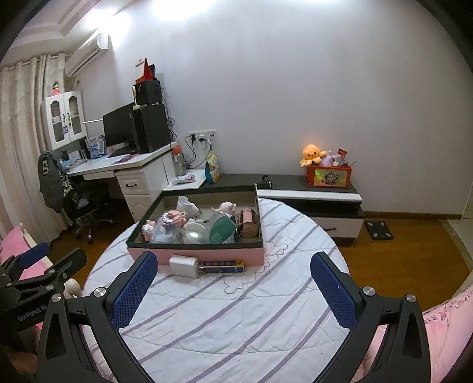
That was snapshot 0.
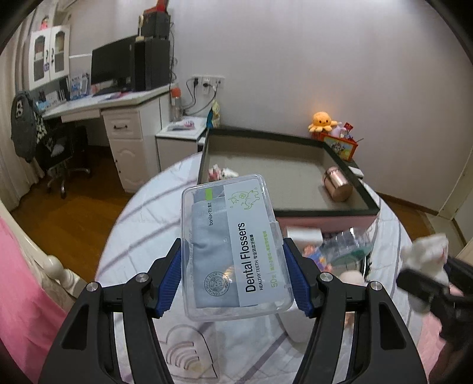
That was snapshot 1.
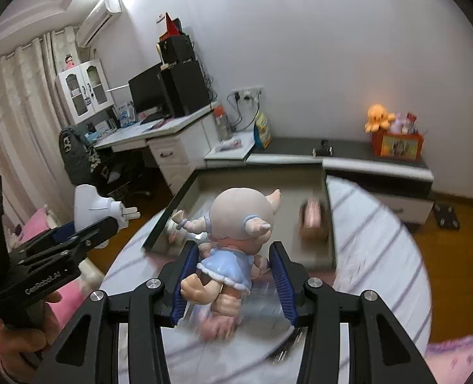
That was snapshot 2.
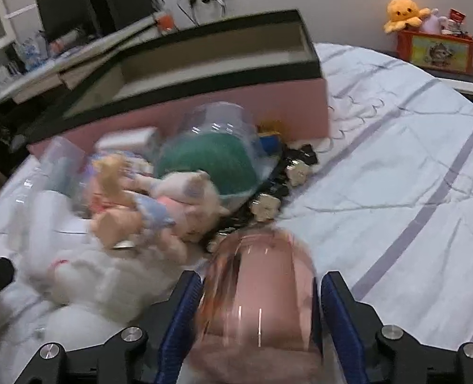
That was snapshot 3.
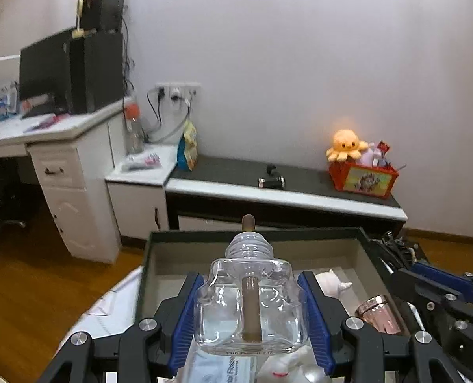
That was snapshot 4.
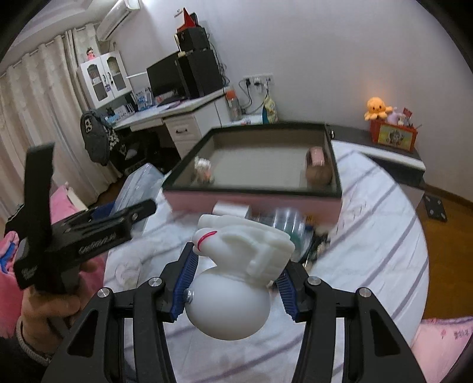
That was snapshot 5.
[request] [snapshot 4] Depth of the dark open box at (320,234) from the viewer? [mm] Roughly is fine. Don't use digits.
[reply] Two hundred ninety-eight millimetres.
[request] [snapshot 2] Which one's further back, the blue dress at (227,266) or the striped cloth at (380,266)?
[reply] The striped cloth.
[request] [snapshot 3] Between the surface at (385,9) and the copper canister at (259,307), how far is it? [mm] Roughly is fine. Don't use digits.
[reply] One thousand three hundred seventy-five millimetres.
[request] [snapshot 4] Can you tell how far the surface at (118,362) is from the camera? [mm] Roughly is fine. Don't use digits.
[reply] Fifty-two millimetres.
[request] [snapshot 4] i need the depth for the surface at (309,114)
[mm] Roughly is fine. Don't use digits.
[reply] One thousand one hundred sixty-two millimetres.
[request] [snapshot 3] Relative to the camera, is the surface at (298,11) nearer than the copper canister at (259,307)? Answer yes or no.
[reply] No.
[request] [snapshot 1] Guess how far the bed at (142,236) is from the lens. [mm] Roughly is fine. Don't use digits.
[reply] Two hundred fifteen millimetres.
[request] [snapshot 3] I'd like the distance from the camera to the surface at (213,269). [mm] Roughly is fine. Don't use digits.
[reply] One hundred five millimetres.
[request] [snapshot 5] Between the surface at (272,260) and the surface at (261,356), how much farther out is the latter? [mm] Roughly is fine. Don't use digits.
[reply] Fifty-three millimetres.
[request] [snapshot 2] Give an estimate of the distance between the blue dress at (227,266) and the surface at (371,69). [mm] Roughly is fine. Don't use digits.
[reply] One thousand three hundred thirty-two millimetres.
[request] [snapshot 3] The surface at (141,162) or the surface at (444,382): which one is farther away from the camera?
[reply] The surface at (141,162).
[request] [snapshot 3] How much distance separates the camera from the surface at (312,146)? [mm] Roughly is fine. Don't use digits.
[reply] One hundred ninety-six millimetres.
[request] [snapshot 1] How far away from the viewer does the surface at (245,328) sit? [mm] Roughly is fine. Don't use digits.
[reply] One hundred forty-five millimetres.
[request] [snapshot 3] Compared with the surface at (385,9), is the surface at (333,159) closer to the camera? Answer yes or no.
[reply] Yes.
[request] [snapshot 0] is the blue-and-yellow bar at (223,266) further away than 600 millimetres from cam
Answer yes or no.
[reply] No.
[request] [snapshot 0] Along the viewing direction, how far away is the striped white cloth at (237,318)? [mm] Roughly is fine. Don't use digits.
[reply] Two hundred thirty-five millimetres.
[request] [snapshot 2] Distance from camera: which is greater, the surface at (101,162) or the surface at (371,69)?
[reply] The surface at (101,162).
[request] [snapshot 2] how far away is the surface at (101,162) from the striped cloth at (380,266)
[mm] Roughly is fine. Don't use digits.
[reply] One thousand nine hundred forty-six millimetres.
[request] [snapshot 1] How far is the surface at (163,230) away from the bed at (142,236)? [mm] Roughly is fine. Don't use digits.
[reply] Thirty-one millimetres.
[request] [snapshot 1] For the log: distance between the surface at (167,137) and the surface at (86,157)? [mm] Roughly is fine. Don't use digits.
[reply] One thousand forty-one millimetres.
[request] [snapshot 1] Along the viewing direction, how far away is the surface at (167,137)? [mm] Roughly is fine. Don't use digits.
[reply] One thousand ninety-two millimetres.
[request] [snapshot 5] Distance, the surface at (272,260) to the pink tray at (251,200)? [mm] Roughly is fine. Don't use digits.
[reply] One hundred sixty-seven millimetres.
